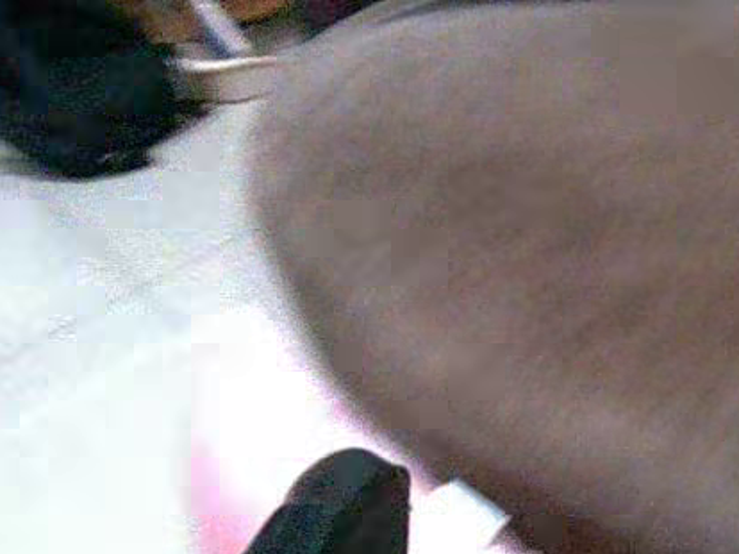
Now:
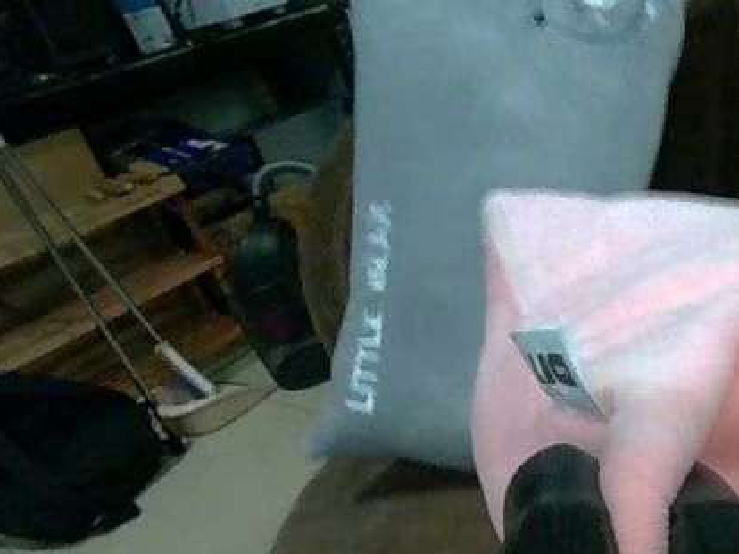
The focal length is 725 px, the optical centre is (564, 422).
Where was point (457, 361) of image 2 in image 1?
out of view
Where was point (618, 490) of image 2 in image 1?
moved
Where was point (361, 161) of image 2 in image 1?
out of view
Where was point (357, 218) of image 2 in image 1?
out of view
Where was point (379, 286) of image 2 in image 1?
out of view
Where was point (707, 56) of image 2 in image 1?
out of view
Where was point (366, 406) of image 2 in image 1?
out of view
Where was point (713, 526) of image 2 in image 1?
on the gripper
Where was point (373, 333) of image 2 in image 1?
out of view
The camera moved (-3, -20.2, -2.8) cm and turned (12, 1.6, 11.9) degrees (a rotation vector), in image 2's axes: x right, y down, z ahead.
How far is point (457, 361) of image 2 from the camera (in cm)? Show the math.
Match in image 1: out of view, so can't triangulate
Depth ≈ 49.8 cm
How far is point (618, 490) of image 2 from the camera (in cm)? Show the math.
Match in image 1: it moved, so can't triangulate
Depth ≈ 7.8 cm
